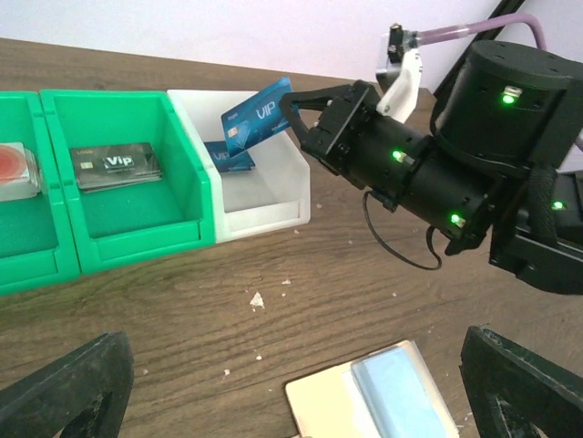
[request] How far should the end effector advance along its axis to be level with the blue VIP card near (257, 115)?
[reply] around 292 mm
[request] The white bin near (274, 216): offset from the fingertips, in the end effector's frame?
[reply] left 24 mm; down 91 mm; forward 293 mm
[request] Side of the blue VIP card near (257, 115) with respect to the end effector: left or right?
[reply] left
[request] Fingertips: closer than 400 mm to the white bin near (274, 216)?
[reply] yes
